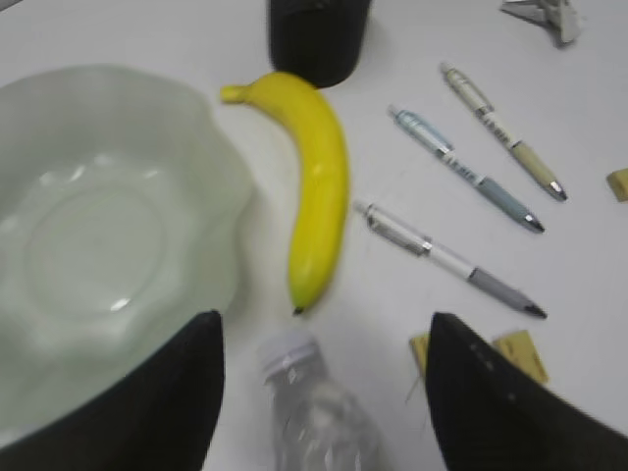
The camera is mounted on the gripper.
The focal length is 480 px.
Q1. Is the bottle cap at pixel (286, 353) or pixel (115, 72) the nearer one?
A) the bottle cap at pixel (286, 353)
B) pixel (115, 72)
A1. A

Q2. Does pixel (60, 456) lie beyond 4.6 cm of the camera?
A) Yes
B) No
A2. A

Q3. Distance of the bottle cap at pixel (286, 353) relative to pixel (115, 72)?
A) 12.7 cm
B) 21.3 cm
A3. B

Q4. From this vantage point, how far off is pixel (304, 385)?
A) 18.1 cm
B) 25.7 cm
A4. B

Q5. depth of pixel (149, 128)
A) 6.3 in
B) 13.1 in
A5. B

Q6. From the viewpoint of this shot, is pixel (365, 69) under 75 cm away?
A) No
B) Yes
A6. B

